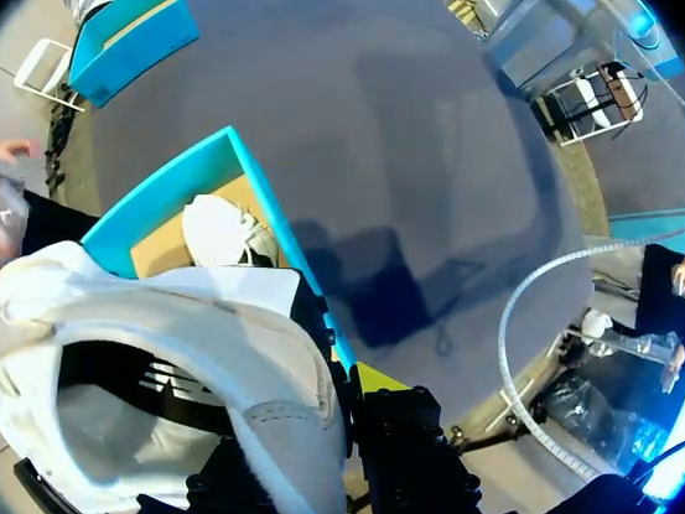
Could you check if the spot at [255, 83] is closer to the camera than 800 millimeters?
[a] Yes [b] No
a
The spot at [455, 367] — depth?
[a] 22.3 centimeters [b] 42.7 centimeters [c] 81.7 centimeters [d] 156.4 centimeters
b
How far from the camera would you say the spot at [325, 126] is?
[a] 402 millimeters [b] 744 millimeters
a
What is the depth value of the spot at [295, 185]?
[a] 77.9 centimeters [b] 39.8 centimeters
b
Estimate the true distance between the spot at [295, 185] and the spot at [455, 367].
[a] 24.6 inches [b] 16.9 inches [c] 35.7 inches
b
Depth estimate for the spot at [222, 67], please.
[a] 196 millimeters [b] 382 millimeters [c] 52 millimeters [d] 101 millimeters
b
